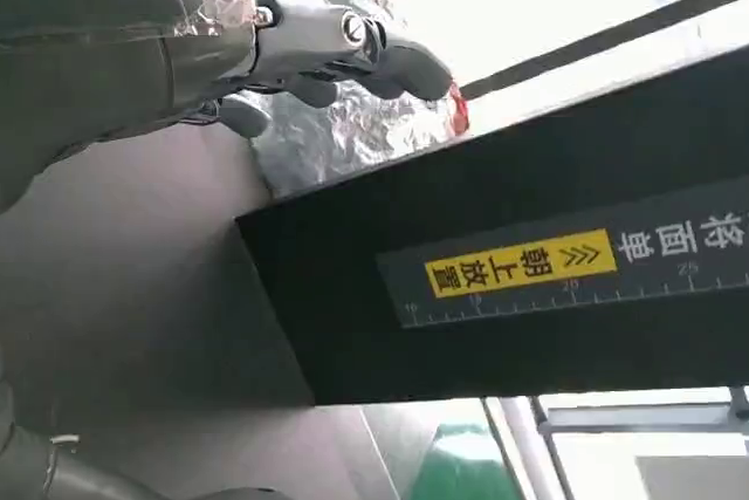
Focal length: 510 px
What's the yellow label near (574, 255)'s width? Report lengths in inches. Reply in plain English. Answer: Best guess: 0.8 inches.
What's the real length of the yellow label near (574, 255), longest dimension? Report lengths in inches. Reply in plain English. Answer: 3.3 inches.
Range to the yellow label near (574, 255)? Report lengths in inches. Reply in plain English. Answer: 8.9 inches or so.
